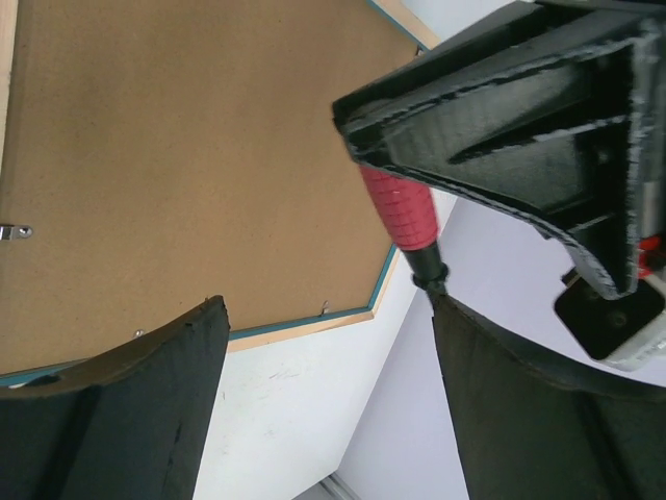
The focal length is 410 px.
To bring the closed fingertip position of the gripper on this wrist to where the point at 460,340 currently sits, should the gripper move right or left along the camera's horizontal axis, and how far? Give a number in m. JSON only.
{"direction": "right", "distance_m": 0.038}

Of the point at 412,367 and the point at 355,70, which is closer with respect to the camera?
the point at 355,70

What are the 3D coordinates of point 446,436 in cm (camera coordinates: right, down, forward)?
(18.3, 29.4, 65.6)

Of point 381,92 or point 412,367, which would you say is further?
point 412,367

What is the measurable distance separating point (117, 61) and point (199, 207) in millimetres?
109

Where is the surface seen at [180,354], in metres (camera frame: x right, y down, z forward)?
(-0.039, 0.025, 0.102)

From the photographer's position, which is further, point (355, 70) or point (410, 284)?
point (410, 284)

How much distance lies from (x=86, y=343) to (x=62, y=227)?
8.9 centimetres

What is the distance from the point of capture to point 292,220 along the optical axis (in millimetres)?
382

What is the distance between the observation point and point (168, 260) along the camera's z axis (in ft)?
0.986

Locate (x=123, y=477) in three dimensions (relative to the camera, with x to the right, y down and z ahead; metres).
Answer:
(-0.040, 0.042, 0.076)

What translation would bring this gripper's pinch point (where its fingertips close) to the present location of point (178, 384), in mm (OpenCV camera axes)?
(-38, 15, -48)

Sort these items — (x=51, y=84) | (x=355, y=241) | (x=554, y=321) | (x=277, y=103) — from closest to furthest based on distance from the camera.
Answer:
(x=51, y=84)
(x=277, y=103)
(x=355, y=241)
(x=554, y=321)

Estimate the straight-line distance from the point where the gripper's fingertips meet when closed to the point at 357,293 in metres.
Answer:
0.384

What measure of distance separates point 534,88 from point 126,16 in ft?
0.690

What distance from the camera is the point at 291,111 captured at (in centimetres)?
32.6

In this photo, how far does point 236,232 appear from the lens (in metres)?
0.339

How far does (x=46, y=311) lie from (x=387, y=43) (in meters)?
0.348

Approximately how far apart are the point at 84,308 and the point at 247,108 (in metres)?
0.178

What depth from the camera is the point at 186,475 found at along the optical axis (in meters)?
0.108

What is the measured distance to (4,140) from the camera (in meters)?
0.200

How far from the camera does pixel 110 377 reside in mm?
75

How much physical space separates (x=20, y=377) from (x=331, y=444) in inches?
21.42

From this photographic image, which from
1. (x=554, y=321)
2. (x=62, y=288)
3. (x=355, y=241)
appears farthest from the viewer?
(x=554, y=321)

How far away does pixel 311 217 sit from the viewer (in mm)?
400

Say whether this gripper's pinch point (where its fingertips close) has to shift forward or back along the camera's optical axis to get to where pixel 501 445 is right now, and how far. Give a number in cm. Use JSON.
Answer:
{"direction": "back", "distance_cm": 5.9}

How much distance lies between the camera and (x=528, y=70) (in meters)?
0.111
